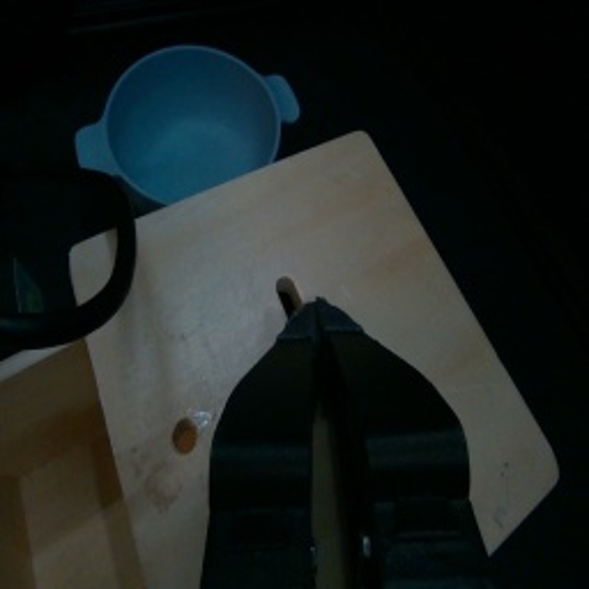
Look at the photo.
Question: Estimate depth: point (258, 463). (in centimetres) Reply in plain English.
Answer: Its depth is about 7.0cm.

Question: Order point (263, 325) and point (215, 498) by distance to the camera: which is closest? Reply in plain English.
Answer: Pretty sure it's point (215, 498).

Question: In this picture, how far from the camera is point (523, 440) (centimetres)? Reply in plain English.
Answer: I'd say 14.1cm.

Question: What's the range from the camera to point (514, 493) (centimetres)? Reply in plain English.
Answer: Approximately 13.3cm.

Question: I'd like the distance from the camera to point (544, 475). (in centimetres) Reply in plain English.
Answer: About 13.7cm from the camera.

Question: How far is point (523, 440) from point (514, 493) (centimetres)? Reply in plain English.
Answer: They're about 1.7cm apart.

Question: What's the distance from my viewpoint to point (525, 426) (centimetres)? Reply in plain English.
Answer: 14.3cm from the camera.

